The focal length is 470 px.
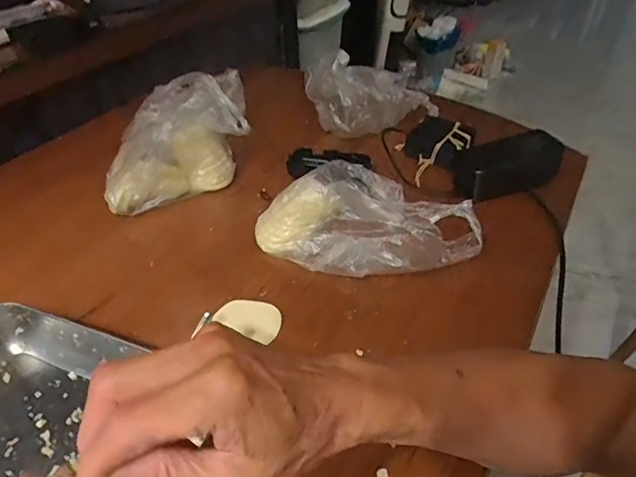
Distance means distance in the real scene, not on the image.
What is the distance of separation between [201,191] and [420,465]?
1.413 ft

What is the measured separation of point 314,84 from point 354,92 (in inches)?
3.06

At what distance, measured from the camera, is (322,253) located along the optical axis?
50.9 centimetres

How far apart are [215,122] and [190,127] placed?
3.0 centimetres

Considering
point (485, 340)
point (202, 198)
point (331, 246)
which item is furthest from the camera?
point (485, 340)

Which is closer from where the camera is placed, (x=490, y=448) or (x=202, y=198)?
(x=490, y=448)

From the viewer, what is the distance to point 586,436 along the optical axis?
31.4 centimetres

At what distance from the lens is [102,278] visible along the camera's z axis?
659mm

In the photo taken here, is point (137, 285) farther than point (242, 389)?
Yes

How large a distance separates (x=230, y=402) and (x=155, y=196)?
1.437 feet

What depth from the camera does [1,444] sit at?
369mm

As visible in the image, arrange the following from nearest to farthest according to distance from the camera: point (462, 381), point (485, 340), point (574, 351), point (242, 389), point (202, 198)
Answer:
1. point (242, 389)
2. point (462, 381)
3. point (202, 198)
4. point (485, 340)
5. point (574, 351)

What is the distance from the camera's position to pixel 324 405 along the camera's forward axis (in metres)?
0.249

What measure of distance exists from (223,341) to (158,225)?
457 millimetres

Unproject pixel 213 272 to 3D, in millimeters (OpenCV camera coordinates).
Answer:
(-139, 45, 623)

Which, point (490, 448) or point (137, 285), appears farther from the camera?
point (137, 285)

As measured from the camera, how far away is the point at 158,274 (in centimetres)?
65.0

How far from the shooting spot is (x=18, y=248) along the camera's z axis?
640mm

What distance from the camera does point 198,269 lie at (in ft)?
2.097

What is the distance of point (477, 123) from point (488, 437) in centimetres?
70.8

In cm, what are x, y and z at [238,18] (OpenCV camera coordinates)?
(-19.7, -54.3, 115.8)

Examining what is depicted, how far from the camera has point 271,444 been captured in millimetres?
219

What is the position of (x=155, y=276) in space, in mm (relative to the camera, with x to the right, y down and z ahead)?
(-227, 52, 651)
